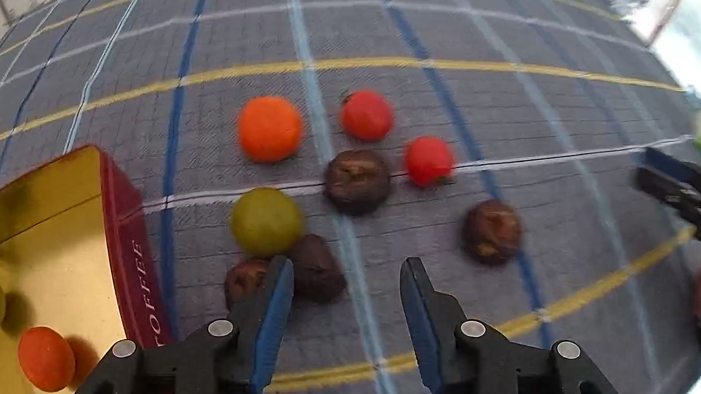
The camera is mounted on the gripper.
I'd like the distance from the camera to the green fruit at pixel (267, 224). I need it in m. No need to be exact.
Close to 0.15 m.
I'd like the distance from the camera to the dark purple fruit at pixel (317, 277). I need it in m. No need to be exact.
Close to 0.15 m.
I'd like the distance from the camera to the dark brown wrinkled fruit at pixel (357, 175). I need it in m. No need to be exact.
Close to 0.18 m.
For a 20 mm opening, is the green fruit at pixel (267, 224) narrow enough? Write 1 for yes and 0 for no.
0
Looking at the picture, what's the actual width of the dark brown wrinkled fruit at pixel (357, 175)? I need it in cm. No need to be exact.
Close to 4 cm.
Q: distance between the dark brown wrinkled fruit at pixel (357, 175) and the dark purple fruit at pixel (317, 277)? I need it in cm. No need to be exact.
roughly 6 cm
